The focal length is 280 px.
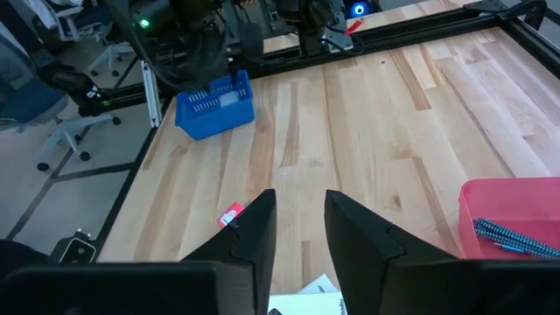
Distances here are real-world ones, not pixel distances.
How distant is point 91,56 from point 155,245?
3747mm

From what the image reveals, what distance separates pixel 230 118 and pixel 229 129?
2.9 centimetres

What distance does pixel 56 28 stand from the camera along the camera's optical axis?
284.2cm

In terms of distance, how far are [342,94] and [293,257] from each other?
1.066 ft

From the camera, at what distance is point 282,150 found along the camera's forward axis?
1.590 ft

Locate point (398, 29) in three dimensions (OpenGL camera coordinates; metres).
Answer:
(0.260, 0.274, -0.614)

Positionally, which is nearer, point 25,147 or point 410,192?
point 410,192

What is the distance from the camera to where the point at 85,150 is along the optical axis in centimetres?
224.7

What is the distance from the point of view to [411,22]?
0.610m

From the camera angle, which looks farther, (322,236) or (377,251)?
(322,236)

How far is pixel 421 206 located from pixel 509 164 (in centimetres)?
12.8

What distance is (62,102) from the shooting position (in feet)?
5.968

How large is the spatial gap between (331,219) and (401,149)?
0.363 m

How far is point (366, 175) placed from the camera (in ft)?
1.329

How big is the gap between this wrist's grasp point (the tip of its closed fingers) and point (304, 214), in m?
0.289

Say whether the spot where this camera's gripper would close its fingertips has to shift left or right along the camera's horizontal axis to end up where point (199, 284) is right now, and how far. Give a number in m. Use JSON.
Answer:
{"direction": "left", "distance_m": 0.020}

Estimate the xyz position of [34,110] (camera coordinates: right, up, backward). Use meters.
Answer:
(-1.491, 0.271, -1.713)

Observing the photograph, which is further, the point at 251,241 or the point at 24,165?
the point at 24,165

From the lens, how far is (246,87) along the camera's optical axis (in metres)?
0.562

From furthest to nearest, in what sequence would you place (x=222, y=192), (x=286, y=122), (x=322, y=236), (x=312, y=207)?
(x=286, y=122)
(x=222, y=192)
(x=312, y=207)
(x=322, y=236)

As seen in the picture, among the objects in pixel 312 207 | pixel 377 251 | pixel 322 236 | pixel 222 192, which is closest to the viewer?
pixel 377 251

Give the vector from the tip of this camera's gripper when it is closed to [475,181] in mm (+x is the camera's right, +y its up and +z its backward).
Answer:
(188, -8, -176)

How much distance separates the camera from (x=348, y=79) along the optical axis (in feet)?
1.864

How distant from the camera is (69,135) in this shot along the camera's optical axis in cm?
219.4

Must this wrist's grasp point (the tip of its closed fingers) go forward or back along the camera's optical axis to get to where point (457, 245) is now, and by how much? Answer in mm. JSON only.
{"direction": "forward", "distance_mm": 203}

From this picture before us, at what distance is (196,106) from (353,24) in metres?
0.422

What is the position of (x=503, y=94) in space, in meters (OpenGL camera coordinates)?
(0.349, 0.093, -0.436)
